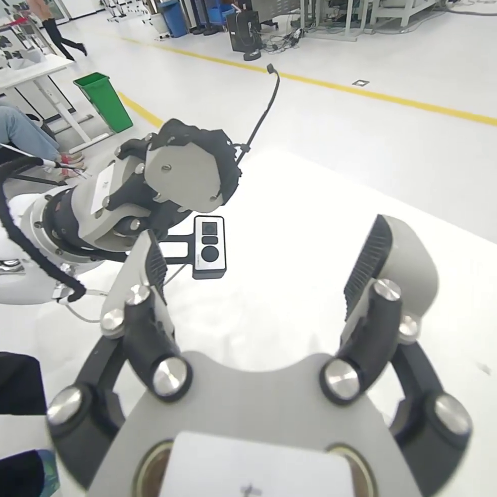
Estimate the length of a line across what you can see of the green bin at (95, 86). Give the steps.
Real size ≈ 22.7 cm
Edge pixels: (96, 108), (115, 92)
Size in pixels = √((115 - 96)² + (108 - 92)²) = 25 px
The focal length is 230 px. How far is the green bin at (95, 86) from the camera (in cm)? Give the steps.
Depth = focal length · real size / size in pixels = 230 · 22.7 / 25 = 208.8 cm
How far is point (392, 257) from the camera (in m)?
0.075
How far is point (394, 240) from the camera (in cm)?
7.8
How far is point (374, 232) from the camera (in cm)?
9.2
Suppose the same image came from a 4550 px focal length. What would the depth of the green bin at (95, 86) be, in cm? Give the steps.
Depth = focal length · real size / size in pixels = 4550 · 22.7 / 25 = 4131.4 cm
